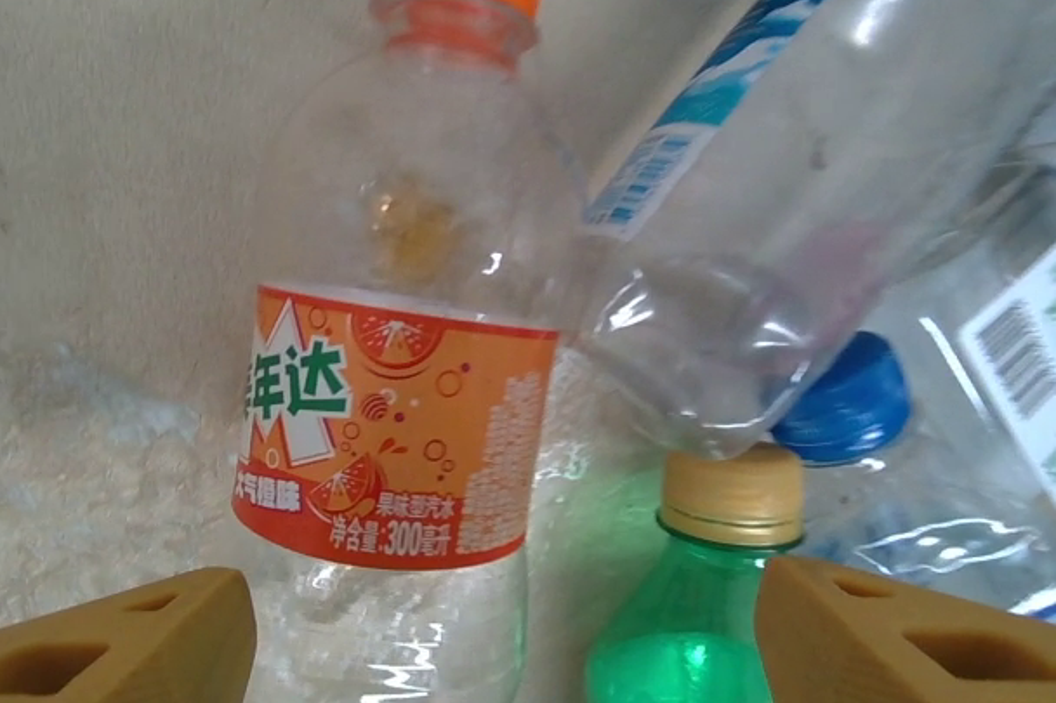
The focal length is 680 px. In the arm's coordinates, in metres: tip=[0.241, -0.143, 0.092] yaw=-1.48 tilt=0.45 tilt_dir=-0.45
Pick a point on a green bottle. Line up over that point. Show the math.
Green bottle: pixel (676, 679)
Where the gripper would land: (471, 544)
Error right in the picture: about 0.049 m
Error up in the picture: about -0.042 m
Picture right, in the arm's axes = (cos(yaw), sin(yaw)) = (cos(-1.48), sin(-1.48)) = (0.091, -0.996)
Picture up, in the arm's axes = (-sin(yaw), cos(yaw)) = (0.996, 0.091)
Move = error right * picture right + error up * picture up = 0.049 * (0.091, -0.996) + (-0.042) * (0.996, 0.091) = (-0.037, -0.053) m
New position = tip + move = (0.241, -0.143) + (-0.037, -0.053) = (0.204, -0.196) m
Distance to move = sqrt((-0.037)^2 + (-0.053)^2) = 0.065 m
Lined up before moving (within 0.02 m)? 0.065 >= 0.02, so no
